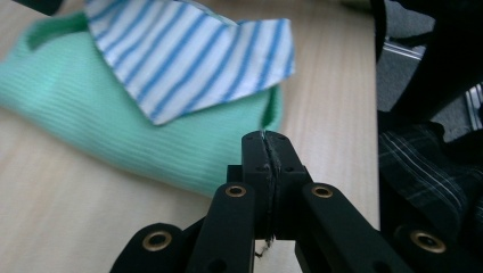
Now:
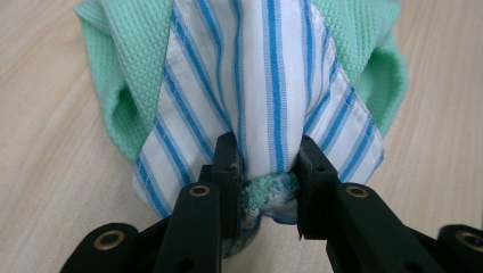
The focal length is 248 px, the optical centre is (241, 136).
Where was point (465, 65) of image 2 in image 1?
[348, 109]
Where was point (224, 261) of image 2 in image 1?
out of view
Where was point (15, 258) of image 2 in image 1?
out of view
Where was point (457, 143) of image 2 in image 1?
[349, 181]
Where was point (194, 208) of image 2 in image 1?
on the gripper
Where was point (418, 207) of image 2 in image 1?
hidden
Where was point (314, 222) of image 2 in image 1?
on the gripper
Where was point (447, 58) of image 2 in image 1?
[332, 105]
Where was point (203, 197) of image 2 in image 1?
on the gripper
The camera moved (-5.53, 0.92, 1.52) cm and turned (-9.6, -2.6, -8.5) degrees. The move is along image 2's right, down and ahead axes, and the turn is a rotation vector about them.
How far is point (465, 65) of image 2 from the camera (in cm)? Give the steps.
In image 1: (348, 109)
Lens distortion: small
With the camera's turn undone = (348, 109) rotated by (9.6, 2.6, 8.5) degrees = (371, 83)
Parallax in x = 371 - 465 = -94 px
Pixels from centre = 371 - 241 = 130 px
Depth = (focal length * move right - pixels from centre * move ahead) / parallax = (248 * (-5.53) - 130 * 1.52) / (-94) = (-1371.44 - 197.6) / (-94) = -1569.04 / (-94) = 16.7 cm
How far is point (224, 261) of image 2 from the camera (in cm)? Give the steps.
In image 1: out of view, so can't triangulate
Estimated depth ≈ 10.0 cm
